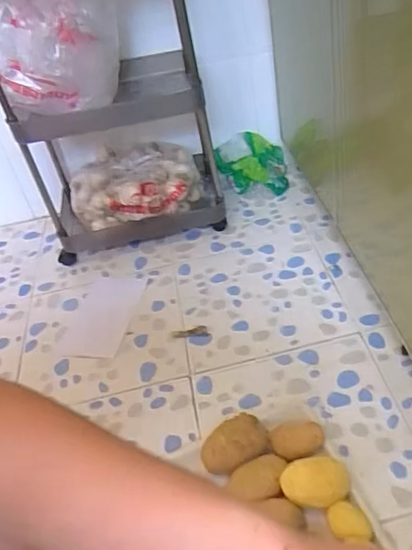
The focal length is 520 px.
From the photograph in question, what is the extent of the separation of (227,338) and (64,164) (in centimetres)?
57.9

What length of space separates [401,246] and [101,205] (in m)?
0.636

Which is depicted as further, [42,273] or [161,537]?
[42,273]

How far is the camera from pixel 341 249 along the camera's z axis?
1069 mm

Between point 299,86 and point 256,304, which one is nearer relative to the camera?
point 256,304

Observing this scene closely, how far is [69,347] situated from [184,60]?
704 mm

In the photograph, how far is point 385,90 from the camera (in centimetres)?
126.2

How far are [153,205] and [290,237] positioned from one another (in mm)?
309

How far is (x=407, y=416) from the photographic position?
2.522 feet

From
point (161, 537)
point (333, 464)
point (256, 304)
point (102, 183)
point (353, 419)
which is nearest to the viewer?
point (161, 537)

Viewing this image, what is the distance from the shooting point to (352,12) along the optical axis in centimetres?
109.6

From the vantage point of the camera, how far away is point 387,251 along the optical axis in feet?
3.401

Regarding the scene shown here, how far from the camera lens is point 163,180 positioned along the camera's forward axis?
1110mm

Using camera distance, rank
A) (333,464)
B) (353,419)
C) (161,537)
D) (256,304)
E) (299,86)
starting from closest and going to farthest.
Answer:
(161,537)
(333,464)
(353,419)
(256,304)
(299,86)

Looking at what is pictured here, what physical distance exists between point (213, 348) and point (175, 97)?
0.472 m

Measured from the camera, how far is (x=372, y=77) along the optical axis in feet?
4.084

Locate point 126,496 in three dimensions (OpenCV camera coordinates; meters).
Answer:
(-0.046, 0.131, 0.326)

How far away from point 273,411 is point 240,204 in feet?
1.954

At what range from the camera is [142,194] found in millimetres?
1083

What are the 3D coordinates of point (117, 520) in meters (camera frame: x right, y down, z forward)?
(-0.051, 0.143, 0.324)

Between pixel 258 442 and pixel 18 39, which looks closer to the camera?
pixel 258 442

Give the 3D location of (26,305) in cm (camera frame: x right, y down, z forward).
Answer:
(-36.6, 6.0, 110.8)

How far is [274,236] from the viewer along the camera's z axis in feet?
3.762
